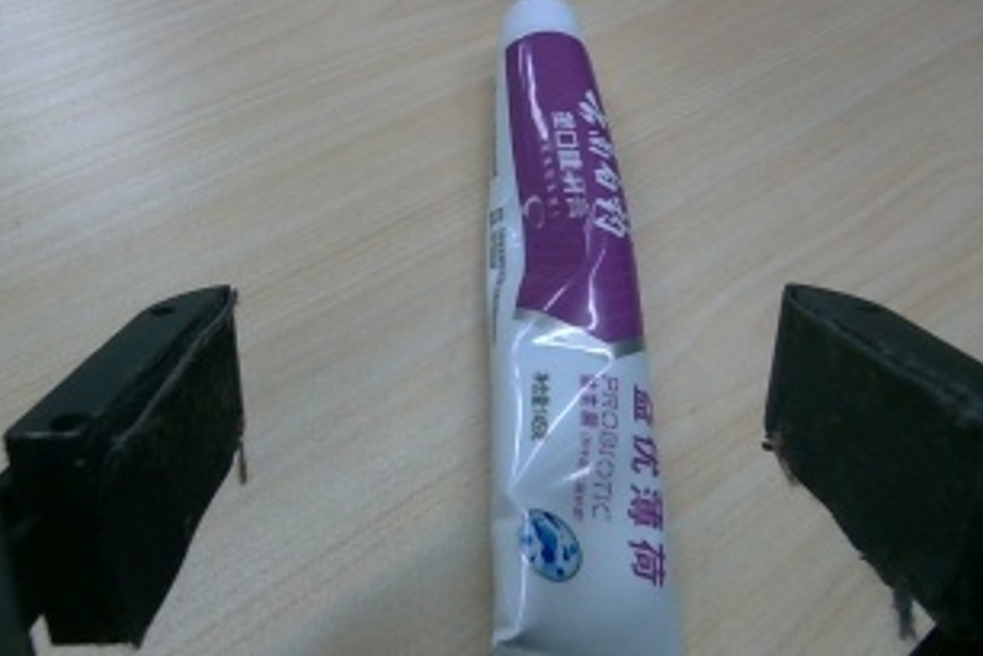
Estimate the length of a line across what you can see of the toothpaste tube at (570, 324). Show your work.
Real size ≈ 3.5 cm
Opposite edges: (488, 326), (641, 324)
Size in pixels = √((641 − 488)² + (326 − 324)²) = 153 px
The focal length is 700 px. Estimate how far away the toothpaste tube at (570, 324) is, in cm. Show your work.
Depth = focal length × real size ÷ size in pixels = 700 × 3.5 ÷ 153 = 16.0 cm
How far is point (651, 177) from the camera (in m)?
0.215
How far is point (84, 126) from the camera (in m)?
0.222
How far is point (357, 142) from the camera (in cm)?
22.1
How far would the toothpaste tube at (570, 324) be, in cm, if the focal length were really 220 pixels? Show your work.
Depth = focal length × real size ÷ size in pixels = 220 × 3.5 ÷ 153 = 5.0 cm
